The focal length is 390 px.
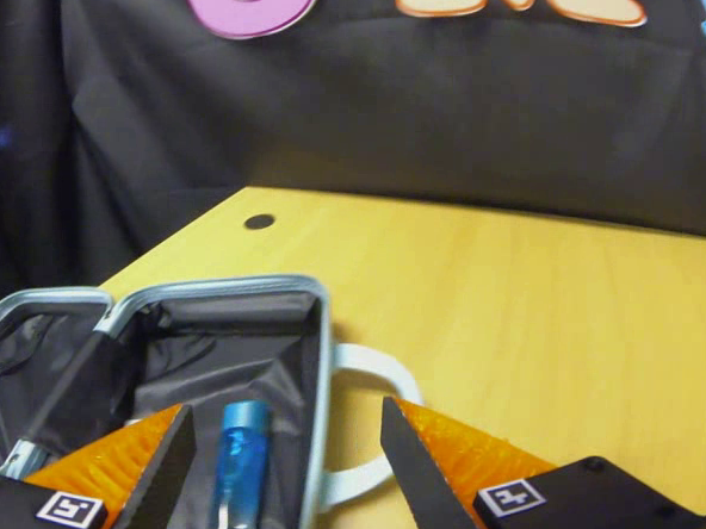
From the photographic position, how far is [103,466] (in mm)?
82

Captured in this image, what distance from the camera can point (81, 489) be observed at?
0.221ft

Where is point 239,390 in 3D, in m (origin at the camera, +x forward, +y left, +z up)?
(0.331, 0.103, -0.137)

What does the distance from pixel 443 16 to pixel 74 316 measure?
67.7 cm

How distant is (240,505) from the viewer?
8.60 inches

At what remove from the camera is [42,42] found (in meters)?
0.485

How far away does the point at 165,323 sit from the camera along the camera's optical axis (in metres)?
0.382

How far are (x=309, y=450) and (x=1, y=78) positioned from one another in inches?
37.59

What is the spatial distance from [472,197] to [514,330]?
29.4cm

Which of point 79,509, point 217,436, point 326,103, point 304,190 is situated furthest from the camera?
point 304,190

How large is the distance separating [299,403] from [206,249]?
0.375 m

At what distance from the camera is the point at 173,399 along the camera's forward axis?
0.319 meters

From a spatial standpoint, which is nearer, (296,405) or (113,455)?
(113,455)

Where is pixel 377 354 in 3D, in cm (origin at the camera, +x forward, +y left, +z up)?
(32.4, -2.3, -8.9)

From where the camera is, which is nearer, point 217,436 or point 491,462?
point 491,462

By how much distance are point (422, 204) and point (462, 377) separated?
14.82 inches

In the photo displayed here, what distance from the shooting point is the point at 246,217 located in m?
0.667

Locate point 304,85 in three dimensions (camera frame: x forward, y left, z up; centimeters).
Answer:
(55.6, 6.8, 33.2)

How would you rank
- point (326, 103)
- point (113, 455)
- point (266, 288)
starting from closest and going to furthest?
point (113, 455)
point (266, 288)
point (326, 103)

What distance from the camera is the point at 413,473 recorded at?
0.107 m

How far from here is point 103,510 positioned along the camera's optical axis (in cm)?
5.8

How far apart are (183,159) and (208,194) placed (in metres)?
0.110

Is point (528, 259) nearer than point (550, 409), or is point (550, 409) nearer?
point (550, 409)
